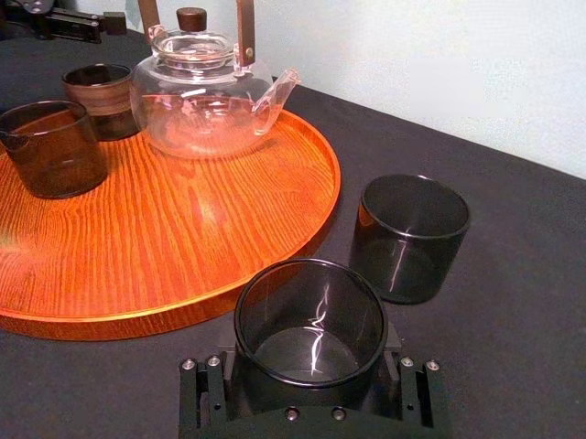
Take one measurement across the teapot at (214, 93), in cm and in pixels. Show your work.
Real span ≈ 12.4 cm
Edges: (175, 30), (248, 148)
Span in the image = √((248 - 175)² + (148 - 30)²) = 139 px
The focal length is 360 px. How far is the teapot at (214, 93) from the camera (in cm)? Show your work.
Distance from the camera = focal length × real span / span in the image = 360 × 12.4 / 139 = 32.1 cm
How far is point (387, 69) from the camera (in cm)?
44.5
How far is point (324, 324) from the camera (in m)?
0.20
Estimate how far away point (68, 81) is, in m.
0.35
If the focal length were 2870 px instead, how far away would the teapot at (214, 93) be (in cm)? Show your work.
Distance from the camera = focal length × real span / span in the image = 2870 × 12.4 / 139 = 256.0 cm
